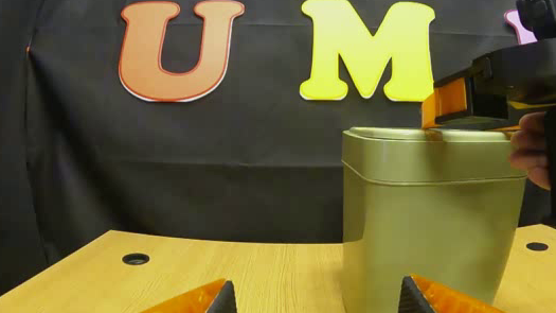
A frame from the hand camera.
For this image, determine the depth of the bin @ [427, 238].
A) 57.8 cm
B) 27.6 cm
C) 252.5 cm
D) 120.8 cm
B
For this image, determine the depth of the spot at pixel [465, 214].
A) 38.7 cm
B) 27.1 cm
B
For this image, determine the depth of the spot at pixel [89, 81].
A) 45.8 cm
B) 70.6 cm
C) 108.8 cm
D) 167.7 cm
B
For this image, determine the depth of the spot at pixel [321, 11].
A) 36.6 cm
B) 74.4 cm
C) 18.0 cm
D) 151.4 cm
B
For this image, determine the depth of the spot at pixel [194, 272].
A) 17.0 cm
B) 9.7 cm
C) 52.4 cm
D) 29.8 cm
C
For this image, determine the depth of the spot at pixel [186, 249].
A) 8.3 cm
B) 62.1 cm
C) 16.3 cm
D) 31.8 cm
B
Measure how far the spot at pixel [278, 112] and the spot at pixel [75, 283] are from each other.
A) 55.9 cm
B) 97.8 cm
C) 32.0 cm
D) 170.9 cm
A
